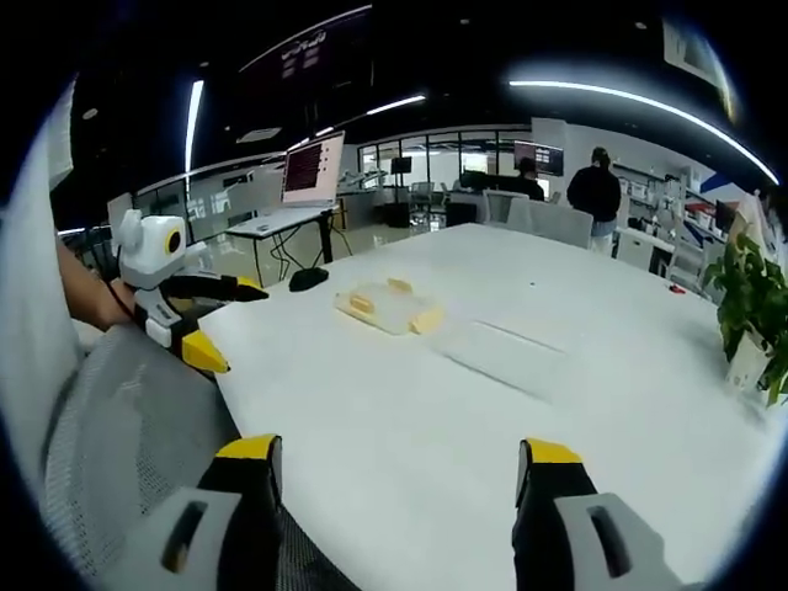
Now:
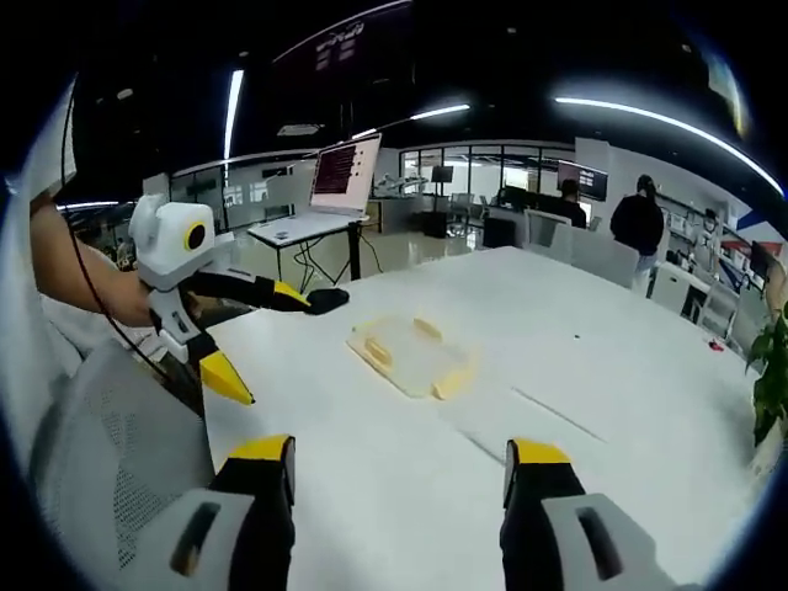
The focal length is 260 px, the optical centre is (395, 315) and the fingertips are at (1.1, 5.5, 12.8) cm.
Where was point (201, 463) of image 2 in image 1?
[219, 418]
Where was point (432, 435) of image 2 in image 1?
[417, 358]
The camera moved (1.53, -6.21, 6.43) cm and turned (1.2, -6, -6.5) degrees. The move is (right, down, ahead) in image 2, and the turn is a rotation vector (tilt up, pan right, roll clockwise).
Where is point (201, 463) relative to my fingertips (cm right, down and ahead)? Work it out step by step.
Match in image 1: (219, 418)
Lens distortion: too large to triangulate
Depth ~ 19.3 cm
Right of the camera ~ -21.7 cm
Down from the camera ~ 16.5 cm
From the fingertips = (right, down, depth) - fingertips = (-21.7, 16.5, 19.3) - (1.1, 5.5, 12.8) = (-22.8, 11.0, 6.5) cm
Between the fingers? no
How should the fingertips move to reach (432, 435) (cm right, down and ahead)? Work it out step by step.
Match in image 1: (417, 358)
Lens distortion: too large to triangulate
Depth ~ 25.8 cm
Right of the camera ~ 4.0 cm
Down from the camera ~ 12.9 cm
From the fingertips = (right, down, depth) - fingertips = (4.0, 12.9, 25.8) - (1.1, 5.5, 12.8) = (2.9, 7.4, 13.0) cm
Between the fingers? no
